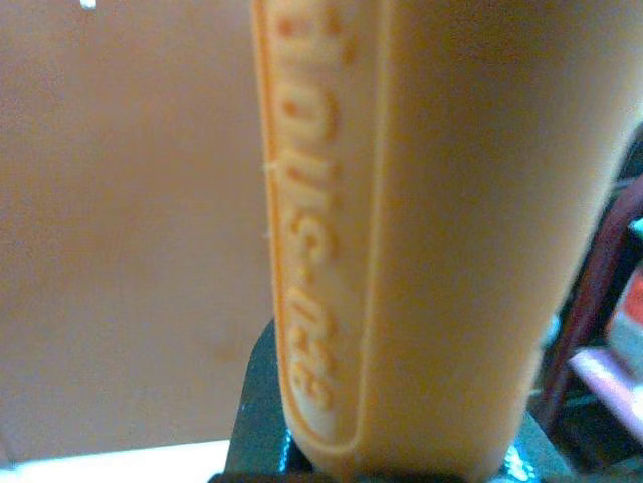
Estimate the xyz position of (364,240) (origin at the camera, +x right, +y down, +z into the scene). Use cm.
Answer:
(0.5, 0.0, 5.2)

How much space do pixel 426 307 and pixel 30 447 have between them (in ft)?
3.79

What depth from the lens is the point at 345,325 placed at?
0.190ft

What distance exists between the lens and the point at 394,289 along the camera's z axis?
0.05m

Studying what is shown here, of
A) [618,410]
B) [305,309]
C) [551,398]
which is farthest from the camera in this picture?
[551,398]

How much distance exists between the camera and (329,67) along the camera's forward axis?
0.149 feet

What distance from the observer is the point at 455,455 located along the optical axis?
2.37 inches

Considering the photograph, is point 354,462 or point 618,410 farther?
point 618,410

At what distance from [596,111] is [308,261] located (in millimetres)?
38

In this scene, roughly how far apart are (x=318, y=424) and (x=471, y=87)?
0.174ft

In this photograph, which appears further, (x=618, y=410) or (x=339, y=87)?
(x=618, y=410)

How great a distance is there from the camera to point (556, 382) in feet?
2.87

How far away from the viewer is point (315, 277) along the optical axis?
0.06 m

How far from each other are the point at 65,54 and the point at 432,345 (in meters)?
0.72

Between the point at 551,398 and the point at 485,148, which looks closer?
the point at 485,148

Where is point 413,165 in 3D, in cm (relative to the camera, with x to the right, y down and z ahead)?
(1.0, -0.8, 4.6)

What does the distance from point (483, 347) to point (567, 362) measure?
946 millimetres

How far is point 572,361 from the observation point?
32.35 inches

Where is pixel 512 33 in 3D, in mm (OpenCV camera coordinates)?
(18, -19, 38)

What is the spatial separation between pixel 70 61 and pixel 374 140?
71.4cm

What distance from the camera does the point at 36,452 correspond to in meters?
0.89

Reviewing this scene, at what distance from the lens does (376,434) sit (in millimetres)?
61

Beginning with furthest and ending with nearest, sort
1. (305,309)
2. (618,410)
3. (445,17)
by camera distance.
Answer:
(618,410), (305,309), (445,17)
